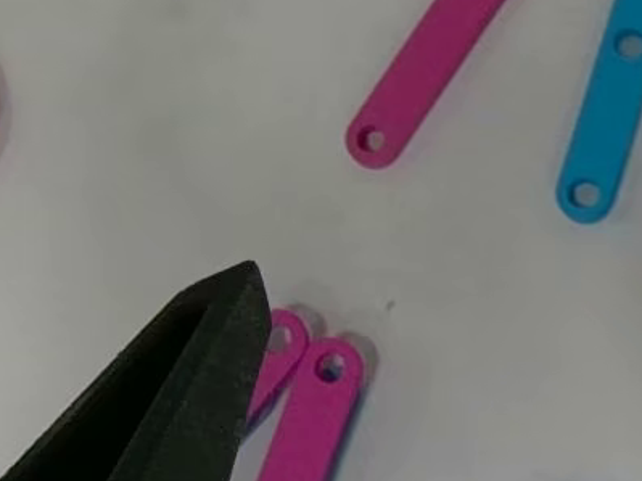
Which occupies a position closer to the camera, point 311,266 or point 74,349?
point 311,266

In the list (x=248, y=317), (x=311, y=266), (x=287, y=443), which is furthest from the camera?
(x=311, y=266)

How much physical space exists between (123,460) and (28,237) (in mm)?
308

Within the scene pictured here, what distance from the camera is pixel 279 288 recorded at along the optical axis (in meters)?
0.357

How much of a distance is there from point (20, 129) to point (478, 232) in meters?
0.170

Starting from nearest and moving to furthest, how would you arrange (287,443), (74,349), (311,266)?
(287,443)
(311,266)
(74,349)

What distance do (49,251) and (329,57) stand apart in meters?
0.117

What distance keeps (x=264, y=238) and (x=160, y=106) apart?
0.204 ft

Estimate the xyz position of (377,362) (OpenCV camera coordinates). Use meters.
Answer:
(0.018, 0.039, 0.339)

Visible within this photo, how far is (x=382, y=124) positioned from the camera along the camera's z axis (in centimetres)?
34.9

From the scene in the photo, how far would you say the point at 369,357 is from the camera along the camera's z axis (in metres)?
0.340

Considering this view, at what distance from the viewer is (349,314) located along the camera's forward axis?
1.135 feet

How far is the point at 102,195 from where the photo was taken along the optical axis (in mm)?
389

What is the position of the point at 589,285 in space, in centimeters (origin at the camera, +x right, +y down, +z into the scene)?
(8.3, 1.4, 31.8)

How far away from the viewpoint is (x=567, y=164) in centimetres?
32.1

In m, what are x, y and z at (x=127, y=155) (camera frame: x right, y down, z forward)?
(-0.063, -0.028, 0.389)

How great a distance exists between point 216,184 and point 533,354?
124 mm

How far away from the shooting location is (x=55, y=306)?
38.6cm

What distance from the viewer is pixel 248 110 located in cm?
37.6

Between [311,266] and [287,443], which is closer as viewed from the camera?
[287,443]

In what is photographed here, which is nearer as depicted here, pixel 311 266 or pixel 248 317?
pixel 248 317

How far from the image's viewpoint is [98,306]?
14.94 inches

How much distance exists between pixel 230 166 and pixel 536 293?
114 mm
